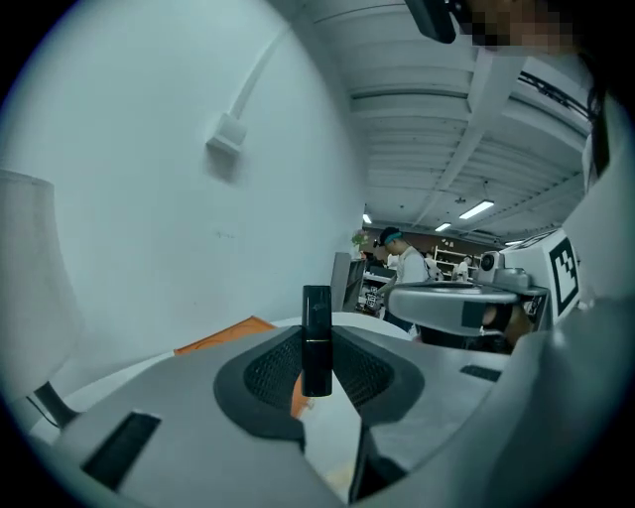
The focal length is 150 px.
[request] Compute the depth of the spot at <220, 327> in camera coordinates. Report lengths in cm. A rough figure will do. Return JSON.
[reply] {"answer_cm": 40}
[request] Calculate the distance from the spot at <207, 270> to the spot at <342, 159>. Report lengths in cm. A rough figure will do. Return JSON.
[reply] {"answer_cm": 117}
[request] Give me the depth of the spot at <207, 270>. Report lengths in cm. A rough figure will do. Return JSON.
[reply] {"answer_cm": 35}
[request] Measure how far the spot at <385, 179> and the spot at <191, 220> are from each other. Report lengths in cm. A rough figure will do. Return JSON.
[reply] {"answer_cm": 314}
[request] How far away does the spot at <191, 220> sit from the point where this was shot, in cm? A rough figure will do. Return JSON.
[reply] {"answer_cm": 29}
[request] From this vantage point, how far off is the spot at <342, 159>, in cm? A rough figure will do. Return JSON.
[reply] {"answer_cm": 106}
